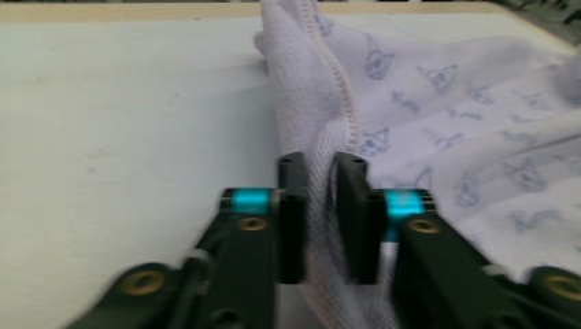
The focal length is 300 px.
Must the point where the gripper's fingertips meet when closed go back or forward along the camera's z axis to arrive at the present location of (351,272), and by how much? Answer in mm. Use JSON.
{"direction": "back", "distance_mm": 31}

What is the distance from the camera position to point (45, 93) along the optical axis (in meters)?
0.15

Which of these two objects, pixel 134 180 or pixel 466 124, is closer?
pixel 134 180

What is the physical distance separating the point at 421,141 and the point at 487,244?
0.07 meters

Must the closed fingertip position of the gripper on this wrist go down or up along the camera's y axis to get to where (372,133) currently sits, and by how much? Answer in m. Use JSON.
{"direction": "up", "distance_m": 0.025}

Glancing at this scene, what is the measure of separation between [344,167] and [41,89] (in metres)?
0.17

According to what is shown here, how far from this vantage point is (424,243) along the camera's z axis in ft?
0.21

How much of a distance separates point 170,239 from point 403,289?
0.291 feet

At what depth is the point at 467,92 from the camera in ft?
0.70

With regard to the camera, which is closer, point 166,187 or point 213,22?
point 166,187

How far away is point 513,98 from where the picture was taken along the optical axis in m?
0.23

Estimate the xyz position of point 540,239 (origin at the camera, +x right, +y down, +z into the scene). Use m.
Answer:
(0.118, 0.035, 0.140)

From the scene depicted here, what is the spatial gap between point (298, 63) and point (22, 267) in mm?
127

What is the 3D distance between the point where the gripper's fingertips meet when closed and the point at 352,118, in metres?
0.03

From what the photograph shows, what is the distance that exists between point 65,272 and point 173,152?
0.06m

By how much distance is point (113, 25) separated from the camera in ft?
0.68

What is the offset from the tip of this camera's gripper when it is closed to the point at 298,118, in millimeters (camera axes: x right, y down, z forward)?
(-7, -25, 2)

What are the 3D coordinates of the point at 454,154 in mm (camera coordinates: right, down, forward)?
(90, -6, 163)

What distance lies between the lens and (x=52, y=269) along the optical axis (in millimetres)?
103

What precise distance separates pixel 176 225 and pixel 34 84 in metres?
0.12

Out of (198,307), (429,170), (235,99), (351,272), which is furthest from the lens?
(235,99)

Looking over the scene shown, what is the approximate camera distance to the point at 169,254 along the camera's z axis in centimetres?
11.3

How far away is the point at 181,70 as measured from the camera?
0.617 feet

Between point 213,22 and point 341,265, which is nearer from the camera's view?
point 341,265

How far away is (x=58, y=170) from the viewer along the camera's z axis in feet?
0.42

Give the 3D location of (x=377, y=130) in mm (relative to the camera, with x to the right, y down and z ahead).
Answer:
(50, -19, 171)

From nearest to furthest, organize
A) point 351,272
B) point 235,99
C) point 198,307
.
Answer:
point 198,307 → point 351,272 → point 235,99
